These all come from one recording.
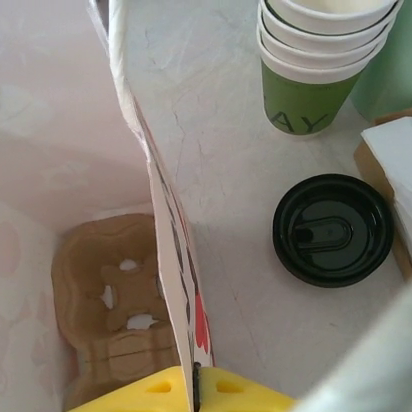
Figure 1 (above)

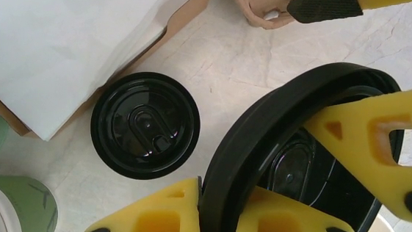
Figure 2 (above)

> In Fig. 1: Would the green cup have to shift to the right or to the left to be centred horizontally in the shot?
Left
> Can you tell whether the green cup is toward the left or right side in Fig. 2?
Left
